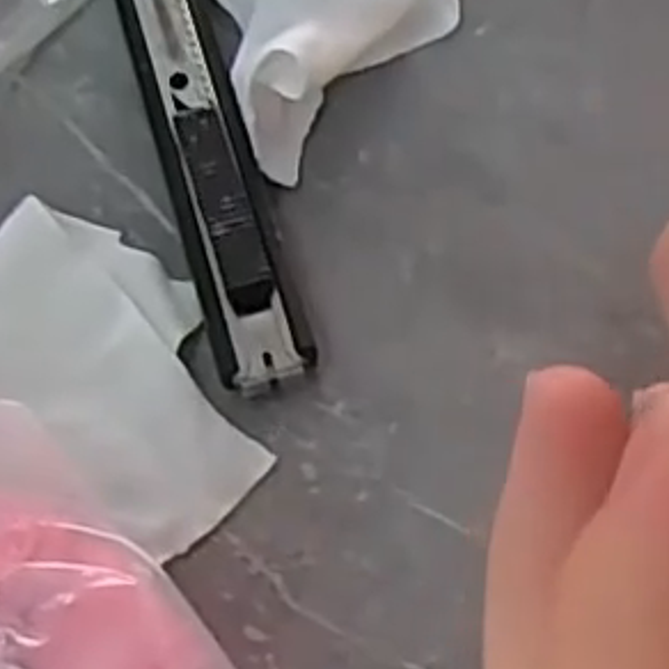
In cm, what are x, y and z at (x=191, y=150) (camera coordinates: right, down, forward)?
(-2.3, -3.0, 20.9)

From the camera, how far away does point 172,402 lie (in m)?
0.197

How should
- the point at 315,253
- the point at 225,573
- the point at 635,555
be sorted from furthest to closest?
the point at 315,253, the point at 225,573, the point at 635,555

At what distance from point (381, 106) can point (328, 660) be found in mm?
95

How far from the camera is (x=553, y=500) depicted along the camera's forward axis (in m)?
0.130

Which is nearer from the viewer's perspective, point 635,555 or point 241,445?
point 635,555

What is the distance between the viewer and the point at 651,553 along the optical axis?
104mm

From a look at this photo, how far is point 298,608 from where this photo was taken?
187 millimetres

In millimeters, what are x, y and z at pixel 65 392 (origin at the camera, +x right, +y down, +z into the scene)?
(-41, 9, 197)

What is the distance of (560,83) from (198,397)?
85 millimetres

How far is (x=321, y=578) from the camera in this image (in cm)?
18.9

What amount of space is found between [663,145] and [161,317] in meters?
0.089

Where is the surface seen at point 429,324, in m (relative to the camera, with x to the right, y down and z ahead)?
(0.015, -0.002, 0.206)

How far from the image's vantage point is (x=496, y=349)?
20.4 cm

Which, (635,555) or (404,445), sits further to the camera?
(404,445)

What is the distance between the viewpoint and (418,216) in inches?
8.39

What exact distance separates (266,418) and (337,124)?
2.20 inches

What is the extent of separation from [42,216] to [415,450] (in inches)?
2.74

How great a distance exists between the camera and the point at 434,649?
0.602ft

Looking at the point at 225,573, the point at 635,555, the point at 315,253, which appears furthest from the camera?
the point at 315,253

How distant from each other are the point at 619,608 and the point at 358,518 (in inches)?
3.60

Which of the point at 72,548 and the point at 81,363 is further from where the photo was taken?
the point at 81,363

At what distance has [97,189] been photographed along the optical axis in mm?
218
